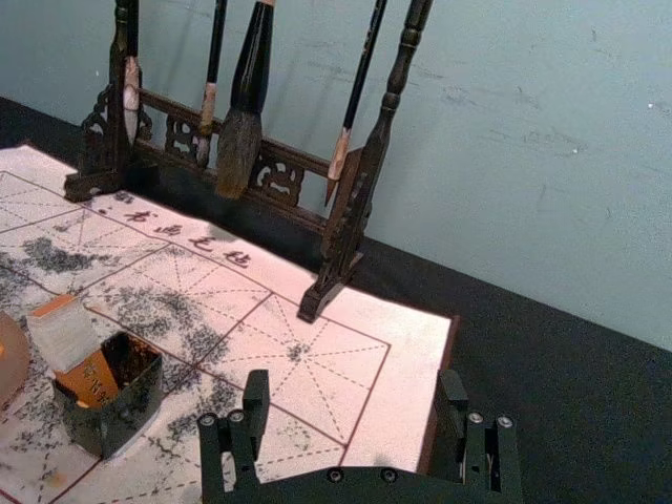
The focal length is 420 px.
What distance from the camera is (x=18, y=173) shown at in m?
0.398

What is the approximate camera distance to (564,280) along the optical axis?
416 millimetres

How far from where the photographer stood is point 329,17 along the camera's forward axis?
40.0 centimetres

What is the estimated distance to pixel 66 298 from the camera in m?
0.167

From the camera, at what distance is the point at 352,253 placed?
0.343 m

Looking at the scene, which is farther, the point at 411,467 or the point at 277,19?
the point at 277,19

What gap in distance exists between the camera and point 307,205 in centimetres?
47.2

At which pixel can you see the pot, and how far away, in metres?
[127,414], 0.185 metres

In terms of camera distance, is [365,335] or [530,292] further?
[530,292]

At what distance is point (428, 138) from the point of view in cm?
40.9

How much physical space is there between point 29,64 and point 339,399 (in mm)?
602

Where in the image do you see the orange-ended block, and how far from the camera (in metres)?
[66,334], 0.165 metres

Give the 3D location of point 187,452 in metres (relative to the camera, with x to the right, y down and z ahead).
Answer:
(-0.072, 0.099, 0.203)

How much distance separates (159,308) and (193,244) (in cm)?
9.0

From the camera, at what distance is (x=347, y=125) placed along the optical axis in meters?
0.287

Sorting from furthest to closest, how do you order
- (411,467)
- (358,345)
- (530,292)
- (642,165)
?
(530,292) → (642,165) → (358,345) → (411,467)

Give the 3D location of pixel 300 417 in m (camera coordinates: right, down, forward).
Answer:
(-0.018, 0.094, 0.234)

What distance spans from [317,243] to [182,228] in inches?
5.10
